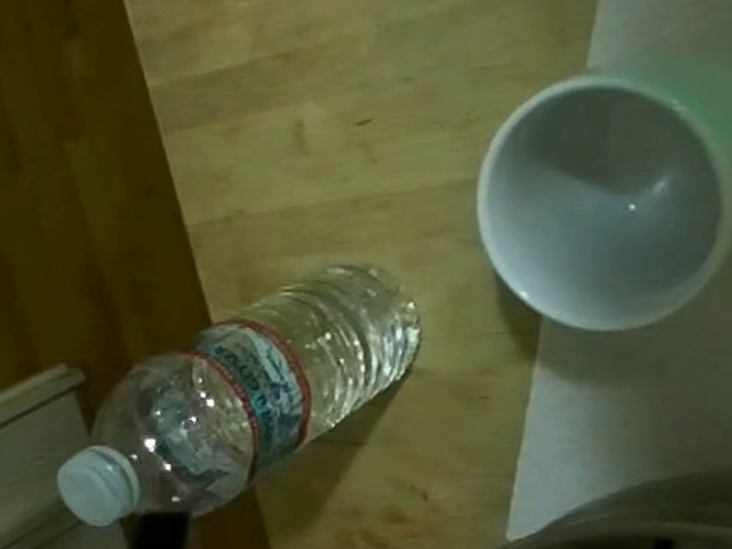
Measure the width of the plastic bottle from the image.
Roughly 6 cm.
